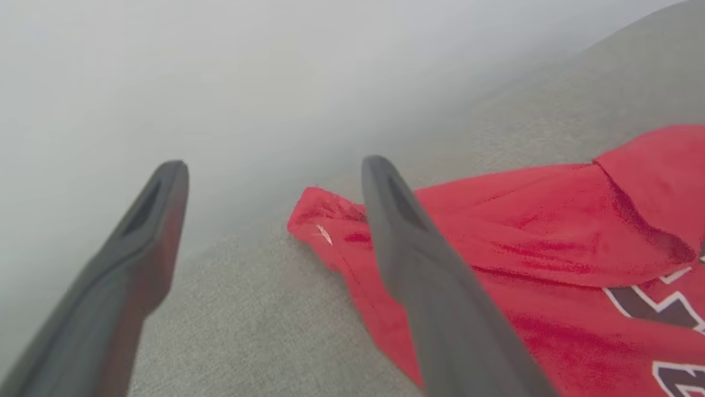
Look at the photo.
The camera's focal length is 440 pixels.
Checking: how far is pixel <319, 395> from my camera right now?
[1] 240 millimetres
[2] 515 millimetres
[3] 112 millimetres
[1] 240 millimetres
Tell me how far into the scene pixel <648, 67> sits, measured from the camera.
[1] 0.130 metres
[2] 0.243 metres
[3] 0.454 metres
[3] 0.454 metres
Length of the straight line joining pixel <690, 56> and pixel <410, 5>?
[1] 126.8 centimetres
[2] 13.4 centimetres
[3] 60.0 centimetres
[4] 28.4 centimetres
[4] 28.4 centimetres
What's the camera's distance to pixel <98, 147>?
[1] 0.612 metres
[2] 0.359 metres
[2] 0.359 metres
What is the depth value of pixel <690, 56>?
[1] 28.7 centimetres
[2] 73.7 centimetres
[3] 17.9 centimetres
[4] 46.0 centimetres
[4] 46.0 centimetres
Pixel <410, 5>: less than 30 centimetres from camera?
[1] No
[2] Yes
[1] No
